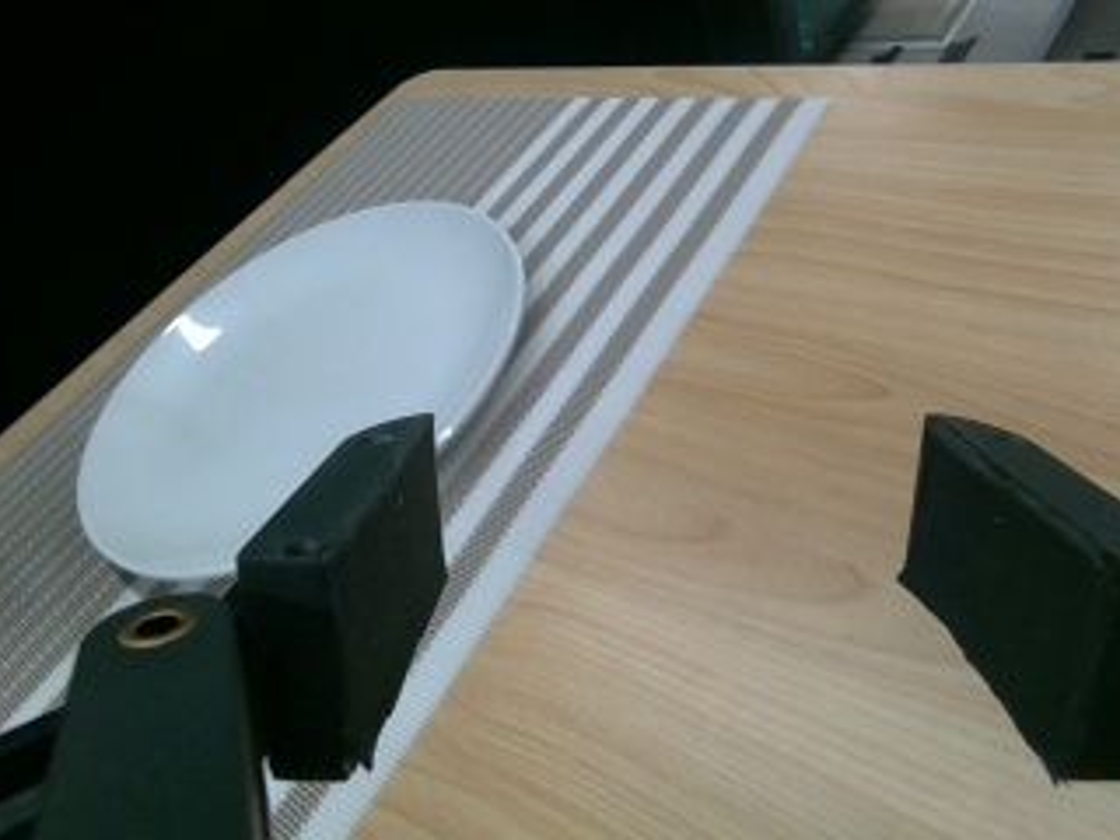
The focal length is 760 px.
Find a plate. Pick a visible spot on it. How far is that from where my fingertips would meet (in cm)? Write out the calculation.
Where the fingertips would meet: at (674, 463), depth ~ 11.2 cm
Plate: at (351, 334), depth ~ 34.4 cm
Ahead = object depth - fingertip depth = 34.4 - 11.2 = 23.2 cm
Right of the fingertips ~ -12.8 cm
Down from the fingertips ~ -4.5 cm
Total distance = sqrt(ahead**2 + right**2 + down**2) = sqrt(23.2**2 + (-12.8)**2 + (-4.5)**2) = 26.9 cm
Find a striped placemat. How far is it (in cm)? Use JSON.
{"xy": [624, 183], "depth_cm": 35.3}
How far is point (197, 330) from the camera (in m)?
0.365
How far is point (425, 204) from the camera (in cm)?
36.2
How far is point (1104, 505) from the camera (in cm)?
7.4
